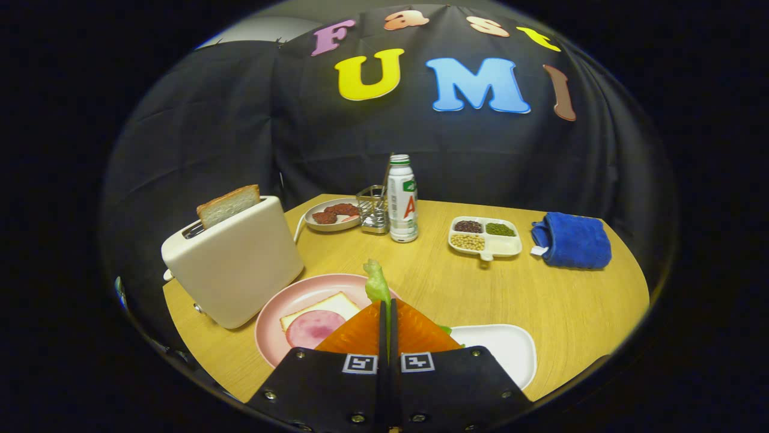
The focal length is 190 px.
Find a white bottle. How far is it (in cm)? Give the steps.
Location: (402, 201)
Endpoints: (387, 199), (417, 198)
Size in pixels = √((417 − 387)² + (199 − 198)²) = 30 px
Real size ≈ 6.0 cm
Distance = focal length × real size ÷ size in pixels = 190 × 6.0 ÷ 30 = 38.0 cm
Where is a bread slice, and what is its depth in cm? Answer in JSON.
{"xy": [228, 204], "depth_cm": 20.1}
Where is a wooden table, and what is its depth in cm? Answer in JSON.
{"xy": [541, 288], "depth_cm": 23.1}
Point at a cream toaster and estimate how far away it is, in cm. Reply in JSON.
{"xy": [234, 261], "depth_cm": 19.2}
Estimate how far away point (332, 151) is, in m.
0.747
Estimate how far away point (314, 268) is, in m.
0.358
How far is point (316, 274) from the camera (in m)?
0.339
